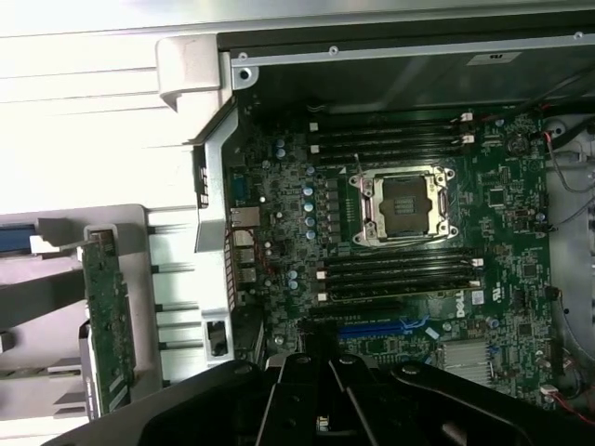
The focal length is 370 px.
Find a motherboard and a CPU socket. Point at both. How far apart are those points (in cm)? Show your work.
Motherboard: at (389, 242), depth ≈ 35.1 cm
CPU socket: at (403, 199), depth ≈ 34.9 cm
Difference across the image ≈ 4.3 cm
Depth difference = 35.1 - 34.9 = 0.2 cm
Total distance = sqrt(difference across the image^2 + depth difference^2) = sqrt(4.3^2 + 0.2^2) = 4.3 cm
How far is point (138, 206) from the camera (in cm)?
36.3
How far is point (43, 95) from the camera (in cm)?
36.3
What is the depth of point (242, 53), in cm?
19.9
